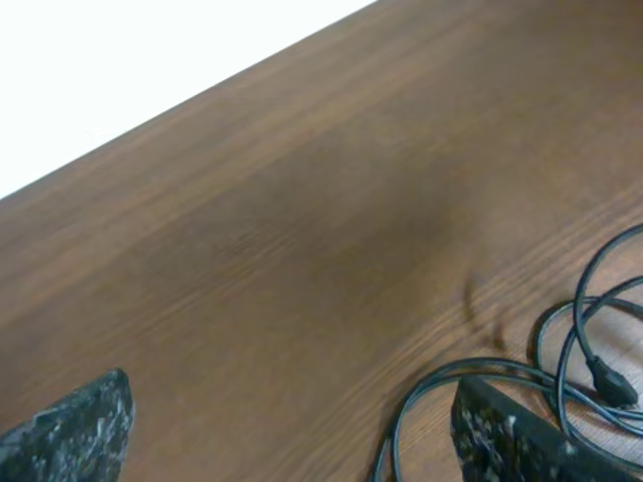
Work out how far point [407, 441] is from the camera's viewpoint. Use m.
Approx. 0.335 m.
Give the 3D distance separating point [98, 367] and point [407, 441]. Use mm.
Approx. 268 mm.
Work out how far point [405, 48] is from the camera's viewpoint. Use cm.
Approx. 55.5 cm.
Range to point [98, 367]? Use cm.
Approx. 37.1 cm.
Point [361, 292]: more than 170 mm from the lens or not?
Yes.
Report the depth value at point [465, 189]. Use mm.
Approx. 446 mm.
